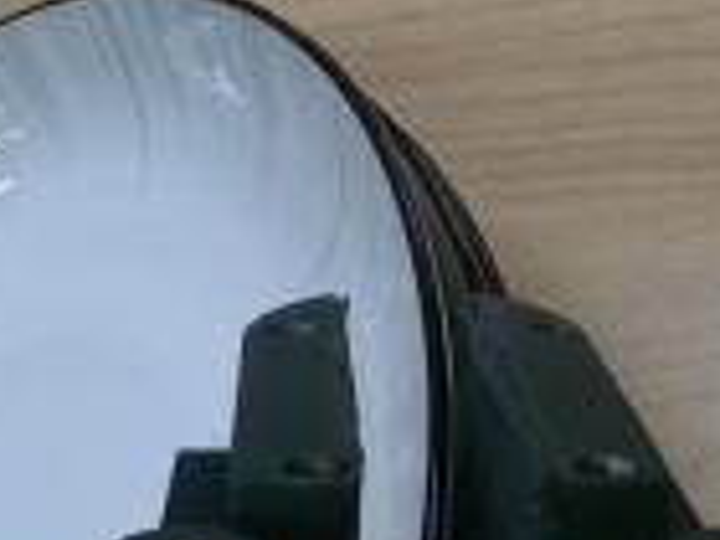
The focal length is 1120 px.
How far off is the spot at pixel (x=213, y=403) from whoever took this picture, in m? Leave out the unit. 0.166
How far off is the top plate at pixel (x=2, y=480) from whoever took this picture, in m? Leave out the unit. 0.186
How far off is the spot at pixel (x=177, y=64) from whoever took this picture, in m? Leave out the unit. 0.171
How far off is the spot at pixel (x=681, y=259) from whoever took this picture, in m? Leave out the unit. 0.158
